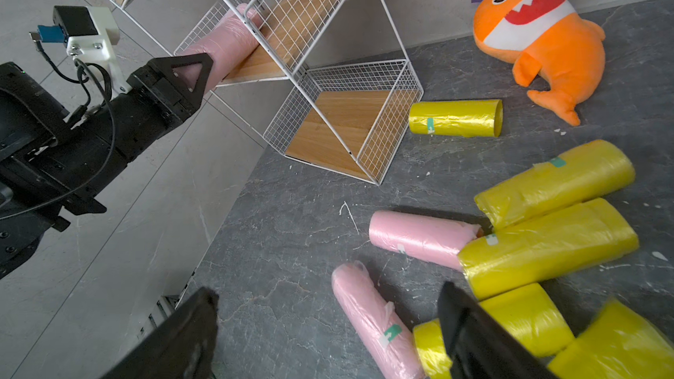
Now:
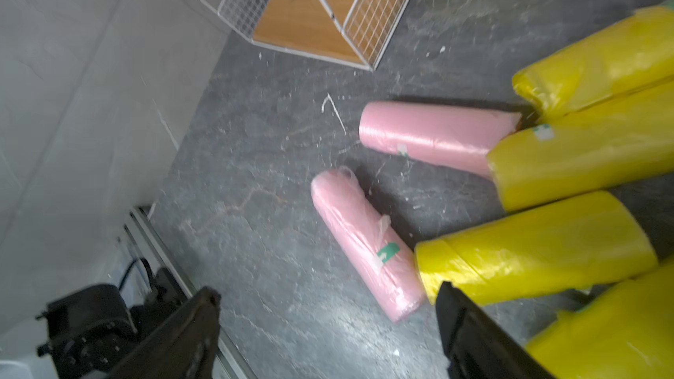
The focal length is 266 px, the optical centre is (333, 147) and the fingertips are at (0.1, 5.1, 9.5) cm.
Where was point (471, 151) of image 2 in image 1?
[448, 251]
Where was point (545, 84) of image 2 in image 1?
[489, 206]
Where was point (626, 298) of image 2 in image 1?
[559, 365]
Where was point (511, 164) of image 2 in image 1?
[473, 262]
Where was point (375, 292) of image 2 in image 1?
[383, 367]
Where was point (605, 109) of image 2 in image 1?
[525, 225]
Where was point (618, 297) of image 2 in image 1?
[555, 365]
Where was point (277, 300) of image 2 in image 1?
out of view
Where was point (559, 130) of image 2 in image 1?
[501, 238]
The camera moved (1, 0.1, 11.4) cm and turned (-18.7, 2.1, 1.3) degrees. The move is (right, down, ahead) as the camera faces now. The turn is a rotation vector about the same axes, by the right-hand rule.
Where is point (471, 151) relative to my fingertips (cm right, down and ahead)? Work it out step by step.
In image 1: (448, 251)
Lens distortion: small
Corrected for the turn = (448, 251) rotated by (18.7, -2.1, -1.3) degrees = (431, 156)
Parallax in x = 431 - 471 = -40 px
Pixels from centre = 431 - 333 = 98 px
Depth = (focal length · move right - pixels from centre · move ahead) / parallax = (266 · 1 - 98 · 11.4) / (-40) = (266 - 1117.2) / (-40) = -851.2 / (-40) = 21.3 cm
Right of the camera = (x - centre x) · depth / focal length = (471 - 333) · 21.3 / 266 = 11.1 cm
Down from the camera = (y - centre y) · depth / focal length = (151 - 147) · 21.3 / 266 = 0.3 cm
Offset = (right, down, depth) - fingertips = (11.1, 0.3, 21.3) - (0.1, 5.1, 9.5) = (11.0, -4.8, 11.8) cm
Is that point where the fingertips would close? no
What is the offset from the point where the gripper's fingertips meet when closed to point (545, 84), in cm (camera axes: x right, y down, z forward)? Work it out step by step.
In image 1: (489, 206)
Lens distortion: small
Corrected for the turn = (489, 206) rotated by (18.7, -2.1, -1.3) degrees = (474, 115)
Parallax in x = 474 - 545 = -71 px
Pixels from centre = 474 - 333 = 141 px
Depth = (focal length · move right - pixels from centre · move ahead) / parallax = (266 · 1 - 141 · 11.4) / (-71) = (266 - 1607.4) / (-71) = -1341.4 / (-71) = 18.9 cm
Right of the camera ≈ 15.1 cm
Down from the camera ≈ -4.2 cm
Offset = (right, down, depth) - fingertips = (15.1, -4.2, 18.9) - (0.1, 5.1, 9.5) = (15.0, -9.3, 9.4) cm
Is that point where the fingertips would close? no
